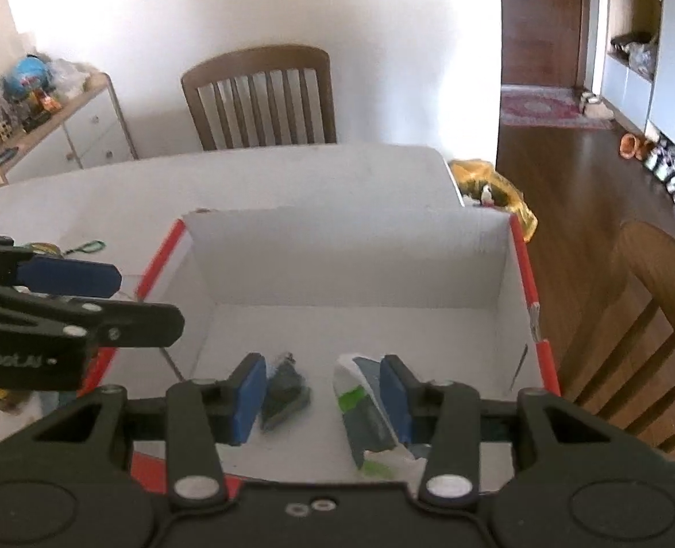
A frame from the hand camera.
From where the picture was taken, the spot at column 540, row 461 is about 62 millimetres away.
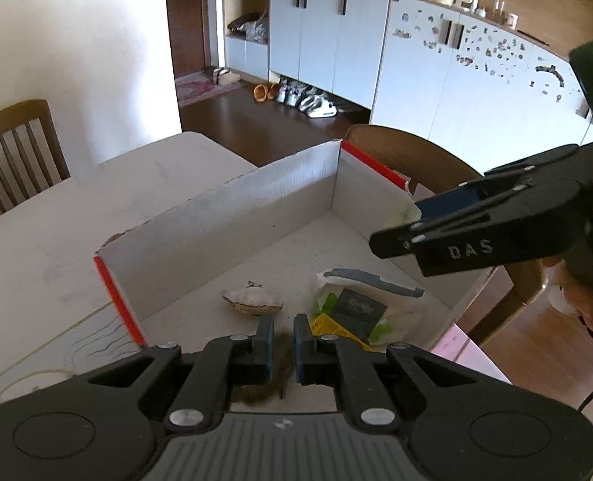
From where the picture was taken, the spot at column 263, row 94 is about 2381 millimetres away.
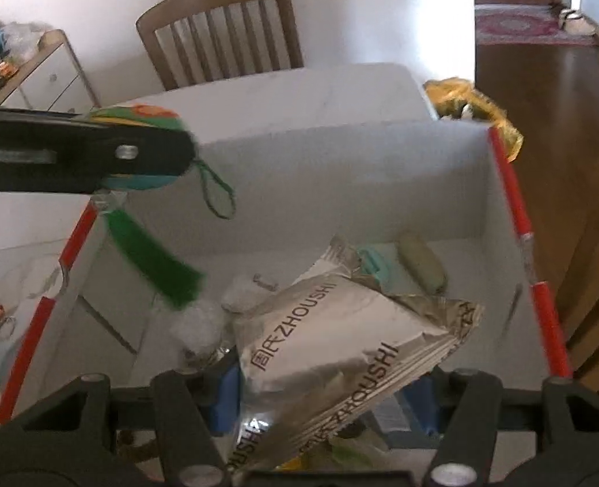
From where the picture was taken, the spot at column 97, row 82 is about 1305 millimetres away.
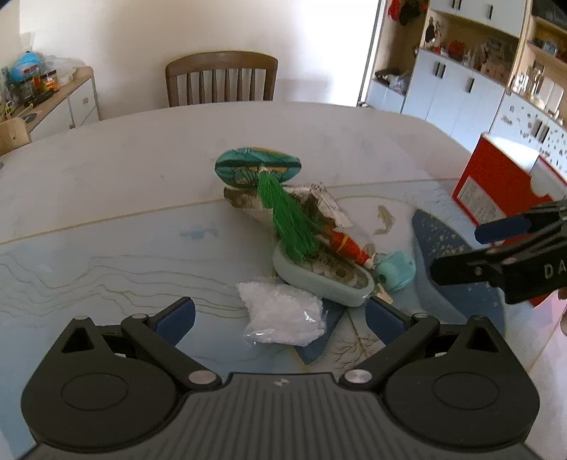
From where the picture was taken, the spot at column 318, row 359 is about 165 millimetres away.
